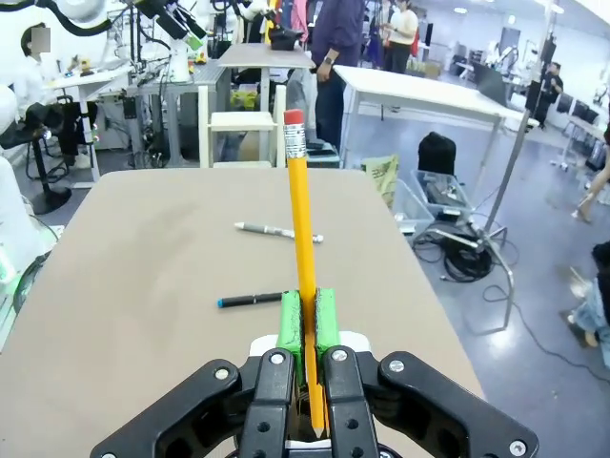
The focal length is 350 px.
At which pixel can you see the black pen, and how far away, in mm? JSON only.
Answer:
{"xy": [253, 301], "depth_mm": 416}

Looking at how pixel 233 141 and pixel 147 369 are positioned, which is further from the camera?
pixel 233 141

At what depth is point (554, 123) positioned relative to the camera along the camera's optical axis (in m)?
4.827

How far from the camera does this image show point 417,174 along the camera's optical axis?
2.563 m

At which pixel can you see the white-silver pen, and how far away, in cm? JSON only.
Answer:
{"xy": [277, 232], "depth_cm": 53.5}

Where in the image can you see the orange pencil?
(303, 239)

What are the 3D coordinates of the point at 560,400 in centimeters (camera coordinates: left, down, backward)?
(-118.7, 76.3, -115.4)

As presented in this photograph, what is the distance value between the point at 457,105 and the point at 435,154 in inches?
39.14

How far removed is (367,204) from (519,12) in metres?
6.754

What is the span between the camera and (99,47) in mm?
2137

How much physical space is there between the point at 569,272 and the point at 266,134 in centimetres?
230.8

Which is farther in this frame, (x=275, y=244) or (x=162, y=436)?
(x=275, y=244)

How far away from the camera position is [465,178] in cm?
299.5

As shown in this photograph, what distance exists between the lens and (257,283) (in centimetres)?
45.2

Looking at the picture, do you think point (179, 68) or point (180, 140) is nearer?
point (179, 68)

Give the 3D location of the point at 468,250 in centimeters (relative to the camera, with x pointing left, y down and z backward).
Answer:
(-100.0, 8.9, -196.2)

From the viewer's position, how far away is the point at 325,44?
197.2 centimetres

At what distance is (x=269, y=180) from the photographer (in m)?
0.676

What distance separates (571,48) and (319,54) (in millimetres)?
5420

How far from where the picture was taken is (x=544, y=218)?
8.231 feet
